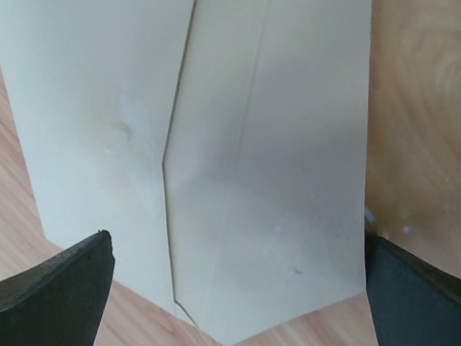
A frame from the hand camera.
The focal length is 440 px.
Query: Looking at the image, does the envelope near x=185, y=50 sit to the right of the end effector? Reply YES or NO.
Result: NO
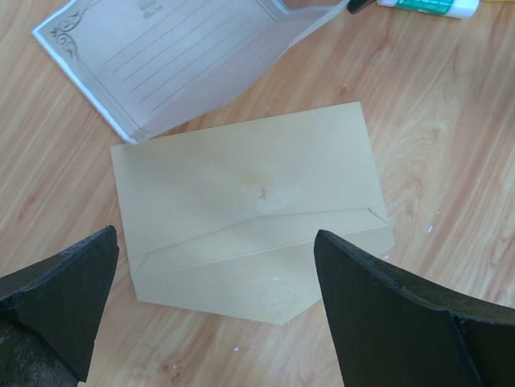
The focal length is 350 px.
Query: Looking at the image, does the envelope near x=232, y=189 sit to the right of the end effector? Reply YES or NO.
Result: YES
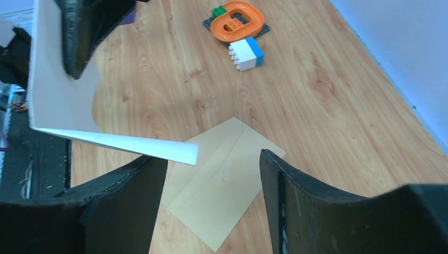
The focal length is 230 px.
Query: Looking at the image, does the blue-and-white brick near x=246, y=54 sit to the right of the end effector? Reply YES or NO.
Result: YES
